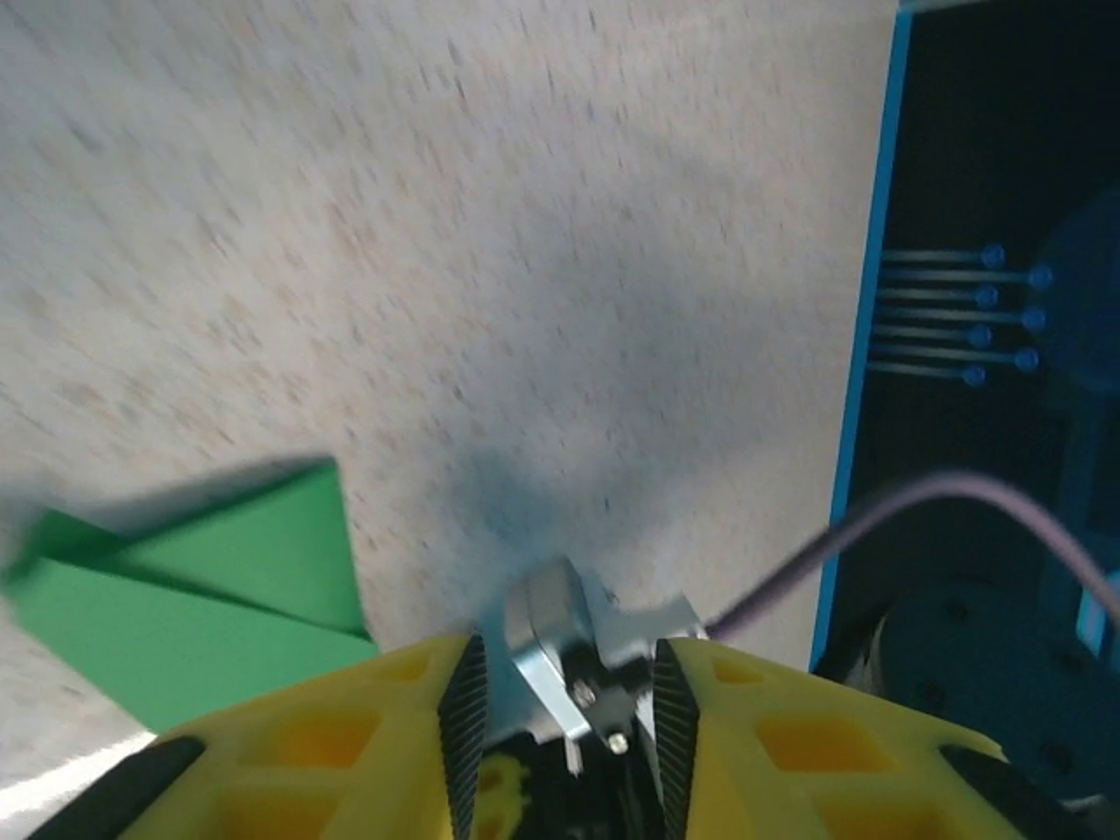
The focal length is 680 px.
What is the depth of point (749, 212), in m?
0.397
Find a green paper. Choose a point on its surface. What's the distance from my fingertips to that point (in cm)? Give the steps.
Where the fingertips would meet: at (569, 669), depth ≈ 9.3 cm
Green paper: at (216, 611), depth ≈ 17.3 cm
Forward = object depth − fingertip depth = 17.3 − 9.3 = 8.0 cm
Right of the fingertips ≈ -8.9 cm
Down from the fingertips ≈ 1.5 cm
Straight-line distance = √(forward² + right² + down²) = √(8.0² + (-8.9)² + 1.5²) = 12.1 cm
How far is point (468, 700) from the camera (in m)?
0.081
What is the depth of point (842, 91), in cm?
49.7
